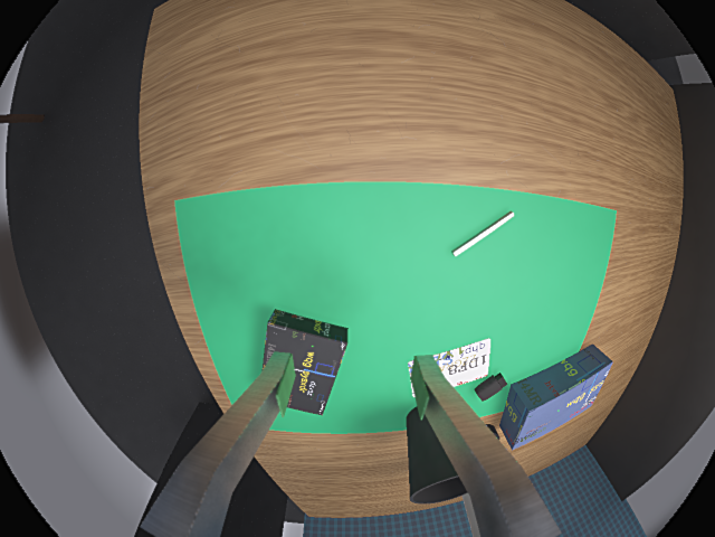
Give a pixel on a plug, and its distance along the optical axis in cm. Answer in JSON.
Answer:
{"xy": [491, 386], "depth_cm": 22.3}

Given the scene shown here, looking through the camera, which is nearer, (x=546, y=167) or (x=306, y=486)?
(x=546, y=167)

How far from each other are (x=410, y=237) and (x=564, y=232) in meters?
0.162

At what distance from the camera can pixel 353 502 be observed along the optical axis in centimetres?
35.5

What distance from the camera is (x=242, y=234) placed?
17.6 centimetres

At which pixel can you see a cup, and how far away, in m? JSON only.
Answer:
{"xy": [429, 464], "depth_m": 0.164}

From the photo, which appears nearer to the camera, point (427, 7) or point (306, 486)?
point (427, 7)

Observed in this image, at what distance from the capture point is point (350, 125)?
0.154m

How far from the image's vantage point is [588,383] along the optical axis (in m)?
0.194

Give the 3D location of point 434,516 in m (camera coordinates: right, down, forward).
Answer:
(0.189, 0.613, 0.378)

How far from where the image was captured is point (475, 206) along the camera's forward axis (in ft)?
0.570

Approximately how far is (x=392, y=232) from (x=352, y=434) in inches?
9.61

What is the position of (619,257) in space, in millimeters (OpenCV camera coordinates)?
(338, -14, 194)

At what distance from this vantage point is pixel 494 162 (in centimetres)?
16.3

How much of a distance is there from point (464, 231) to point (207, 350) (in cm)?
26.3

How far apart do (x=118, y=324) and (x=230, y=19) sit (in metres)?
1.994

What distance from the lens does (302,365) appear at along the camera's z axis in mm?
189

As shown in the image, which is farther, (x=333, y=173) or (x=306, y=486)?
(x=306, y=486)

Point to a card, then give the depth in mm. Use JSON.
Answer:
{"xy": [463, 363], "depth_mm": 222}

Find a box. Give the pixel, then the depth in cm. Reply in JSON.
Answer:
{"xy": [310, 356], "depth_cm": 18.6}

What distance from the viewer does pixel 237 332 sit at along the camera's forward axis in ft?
0.671
